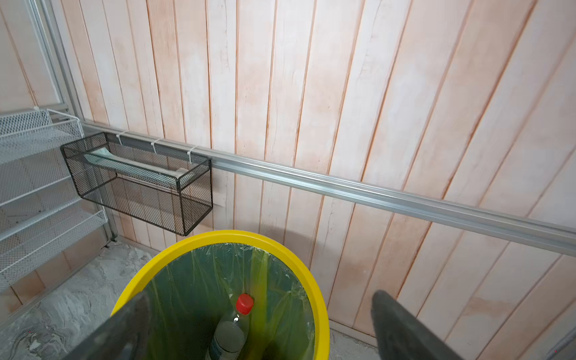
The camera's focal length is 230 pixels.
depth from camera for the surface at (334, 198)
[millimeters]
508 mm
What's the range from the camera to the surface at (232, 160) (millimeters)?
487 mm
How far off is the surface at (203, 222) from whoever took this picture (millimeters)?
637 mm
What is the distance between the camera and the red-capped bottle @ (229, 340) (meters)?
0.400 m
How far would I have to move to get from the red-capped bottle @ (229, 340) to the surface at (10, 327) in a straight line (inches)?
22.3 in
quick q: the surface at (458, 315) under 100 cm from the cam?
yes
